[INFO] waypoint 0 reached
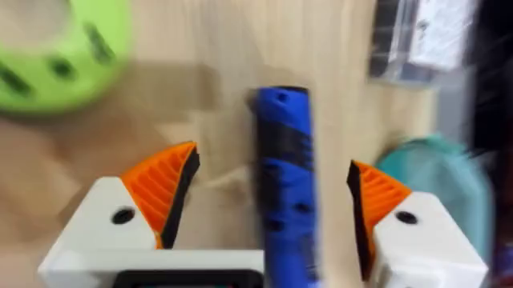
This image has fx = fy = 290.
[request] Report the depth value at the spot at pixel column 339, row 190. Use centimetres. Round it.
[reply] 30 cm
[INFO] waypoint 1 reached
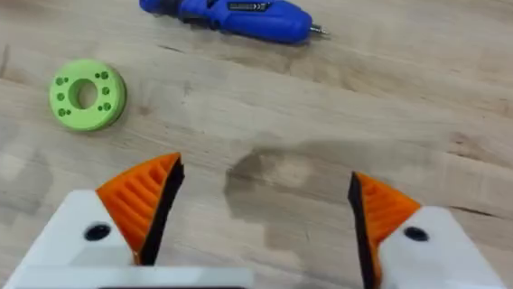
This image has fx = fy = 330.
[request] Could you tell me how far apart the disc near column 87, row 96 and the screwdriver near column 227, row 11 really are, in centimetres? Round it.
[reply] 21 cm
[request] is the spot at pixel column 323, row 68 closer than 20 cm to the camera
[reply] no
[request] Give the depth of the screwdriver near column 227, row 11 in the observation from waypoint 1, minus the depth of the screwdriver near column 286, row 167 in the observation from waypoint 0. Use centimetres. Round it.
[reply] 16 cm
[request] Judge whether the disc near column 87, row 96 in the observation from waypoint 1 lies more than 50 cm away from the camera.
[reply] no
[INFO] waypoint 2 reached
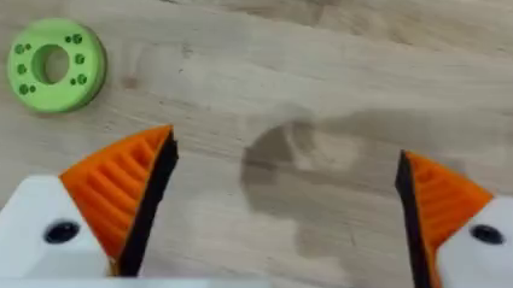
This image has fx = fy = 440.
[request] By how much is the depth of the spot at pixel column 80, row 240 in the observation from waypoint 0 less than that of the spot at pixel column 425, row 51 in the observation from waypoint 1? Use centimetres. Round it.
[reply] 29 cm
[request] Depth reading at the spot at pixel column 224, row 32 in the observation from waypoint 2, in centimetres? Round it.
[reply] 41 cm
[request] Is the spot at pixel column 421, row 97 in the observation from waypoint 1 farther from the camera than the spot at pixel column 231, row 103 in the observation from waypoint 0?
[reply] yes
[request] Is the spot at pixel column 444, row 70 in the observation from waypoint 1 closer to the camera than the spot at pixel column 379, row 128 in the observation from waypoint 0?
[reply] no
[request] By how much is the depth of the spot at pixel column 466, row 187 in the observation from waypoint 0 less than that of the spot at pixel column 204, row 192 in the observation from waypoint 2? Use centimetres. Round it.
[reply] 14 cm
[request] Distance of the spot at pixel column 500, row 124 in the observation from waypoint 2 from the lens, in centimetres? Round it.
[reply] 38 cm
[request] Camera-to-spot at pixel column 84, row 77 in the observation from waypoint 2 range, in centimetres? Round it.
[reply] 41 cm
